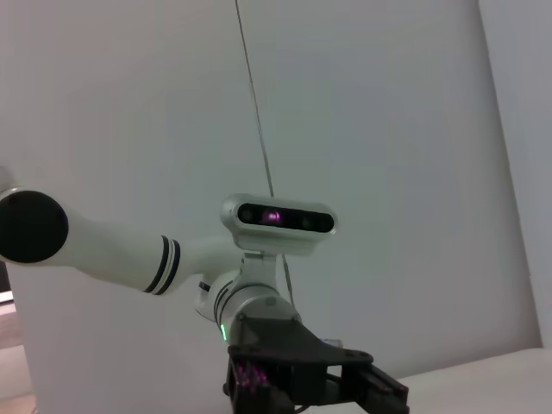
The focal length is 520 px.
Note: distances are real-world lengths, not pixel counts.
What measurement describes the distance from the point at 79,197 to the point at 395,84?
504 mm

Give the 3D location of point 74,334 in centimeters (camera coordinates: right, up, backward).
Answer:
(-30.3, -18.5, -77.2)

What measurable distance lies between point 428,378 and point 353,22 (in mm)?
542

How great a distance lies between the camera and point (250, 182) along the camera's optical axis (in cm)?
79.4

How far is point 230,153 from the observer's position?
79.0 centimetres

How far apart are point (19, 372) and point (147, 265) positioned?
4.941ft

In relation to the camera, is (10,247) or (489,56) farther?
(489,56)

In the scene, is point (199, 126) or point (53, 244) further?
point (199, 126)

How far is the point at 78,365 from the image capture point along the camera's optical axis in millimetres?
774

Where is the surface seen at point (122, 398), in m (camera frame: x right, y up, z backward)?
(-0.236, -0.281, -0.780)

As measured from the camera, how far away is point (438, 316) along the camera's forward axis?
82.7 cm

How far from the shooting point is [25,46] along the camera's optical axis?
0.76m

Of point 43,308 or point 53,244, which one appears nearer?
point 53,244

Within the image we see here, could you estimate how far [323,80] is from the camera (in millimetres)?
796

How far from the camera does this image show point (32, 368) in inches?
30.28

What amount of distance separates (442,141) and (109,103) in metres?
0.51

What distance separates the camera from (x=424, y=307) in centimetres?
82.5

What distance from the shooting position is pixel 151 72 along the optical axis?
2.540 feet

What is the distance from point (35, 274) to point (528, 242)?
72.2 centimetres

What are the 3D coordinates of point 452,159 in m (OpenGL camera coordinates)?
(0.266, 0.077, -0.818)
